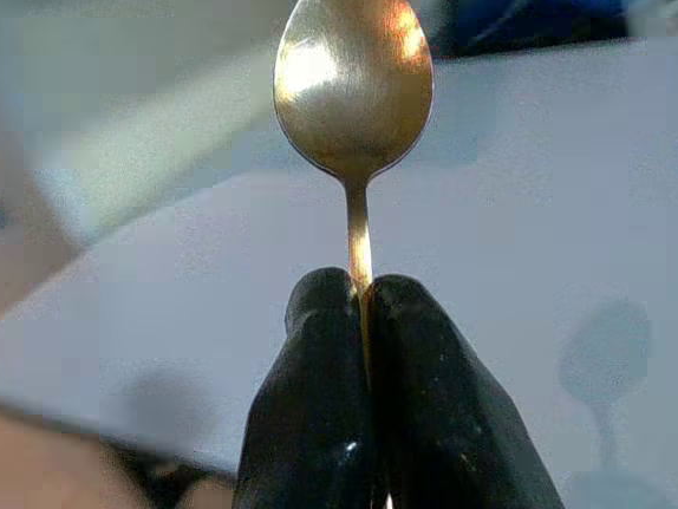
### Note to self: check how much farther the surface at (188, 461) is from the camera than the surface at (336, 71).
8.4 cm

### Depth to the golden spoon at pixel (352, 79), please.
11.7 cm

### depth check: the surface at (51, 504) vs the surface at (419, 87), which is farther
the surface at (51, 504)

